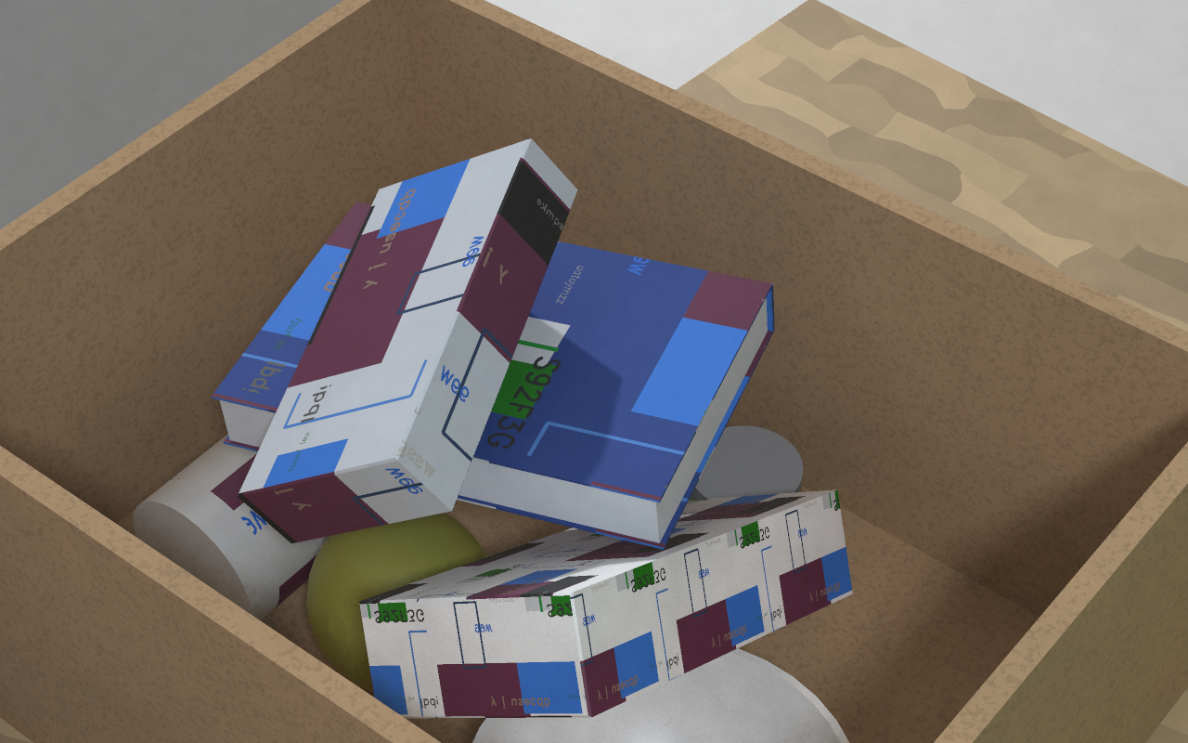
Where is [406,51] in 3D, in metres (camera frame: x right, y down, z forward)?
(-0.080, -0.136, 0.964)

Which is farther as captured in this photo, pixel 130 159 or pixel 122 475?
pixel 122 475

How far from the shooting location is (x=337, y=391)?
777mm

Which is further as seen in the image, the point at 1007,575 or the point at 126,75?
the point at 126,75

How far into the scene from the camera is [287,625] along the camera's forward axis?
90.8cm

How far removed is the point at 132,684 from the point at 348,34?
296mm

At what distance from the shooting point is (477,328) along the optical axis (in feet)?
2.52

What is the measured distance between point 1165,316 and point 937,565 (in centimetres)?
19.4

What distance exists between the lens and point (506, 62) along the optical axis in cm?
92.8

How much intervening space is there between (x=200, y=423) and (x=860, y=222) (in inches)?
11.90

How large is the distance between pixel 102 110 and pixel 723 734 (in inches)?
26.65

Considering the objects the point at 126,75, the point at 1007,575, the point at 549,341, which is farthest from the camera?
the point at 126,75

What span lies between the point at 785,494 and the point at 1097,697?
155 mm

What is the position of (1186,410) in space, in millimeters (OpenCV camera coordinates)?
(207, 13, 793)

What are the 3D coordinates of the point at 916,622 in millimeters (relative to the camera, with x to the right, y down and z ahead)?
(129, 101, 907)

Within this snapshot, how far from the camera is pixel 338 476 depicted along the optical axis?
745 mm

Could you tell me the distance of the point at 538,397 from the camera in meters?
0.80

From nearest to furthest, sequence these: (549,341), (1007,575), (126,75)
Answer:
1. (549,341)
2. (1007,575)
3. (126,75)

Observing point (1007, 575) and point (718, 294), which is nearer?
point (718, 294)

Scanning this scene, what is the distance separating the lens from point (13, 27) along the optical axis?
4.169 feet

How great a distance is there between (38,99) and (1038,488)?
693 millimetres

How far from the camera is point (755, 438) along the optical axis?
3.023 feet

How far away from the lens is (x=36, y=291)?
845 millimetres
